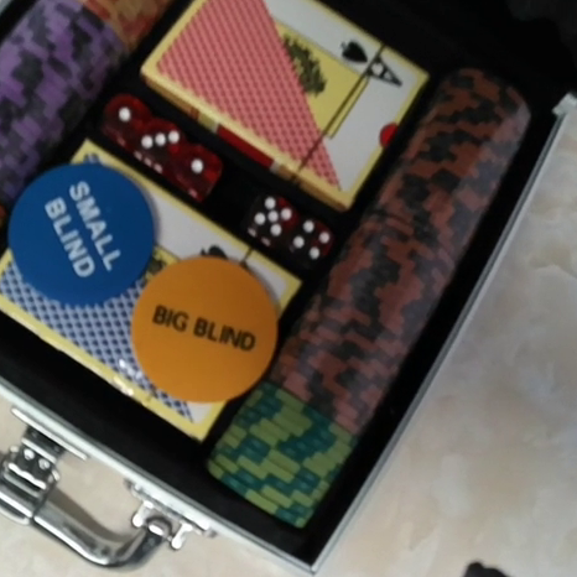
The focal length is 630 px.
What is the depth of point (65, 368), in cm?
20.4
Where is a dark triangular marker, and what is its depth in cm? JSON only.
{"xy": [354, 53], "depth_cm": 22.8}
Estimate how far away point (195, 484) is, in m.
0.198
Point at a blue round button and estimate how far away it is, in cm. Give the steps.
Position in the image: (82, 229)
Endpoints: (15, 260), (149, 207)
Span in pixels = sqrt((149 - 15)^2 + (260 - 207)^2) = 144 px
True span: about 4.8 cm
Distance = focal length * true span / span in pixels = 630 * 4.8 / 144 = 21.0 cm
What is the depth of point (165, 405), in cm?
20.7
